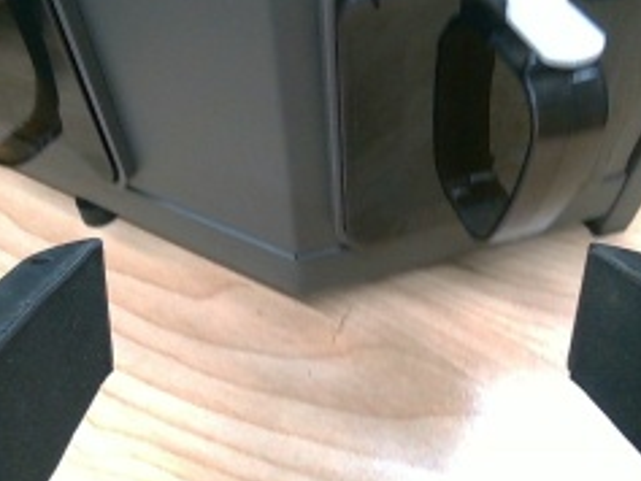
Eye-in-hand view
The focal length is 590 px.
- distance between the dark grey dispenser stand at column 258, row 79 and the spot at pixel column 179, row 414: 0.10 metres.
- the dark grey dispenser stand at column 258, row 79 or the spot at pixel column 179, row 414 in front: The dark grey dispenser stand at column 258, row 79.
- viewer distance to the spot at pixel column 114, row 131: 0.16 metres.
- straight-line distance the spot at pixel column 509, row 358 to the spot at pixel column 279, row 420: 0.07 metres.
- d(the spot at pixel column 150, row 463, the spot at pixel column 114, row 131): 0.10 metres.
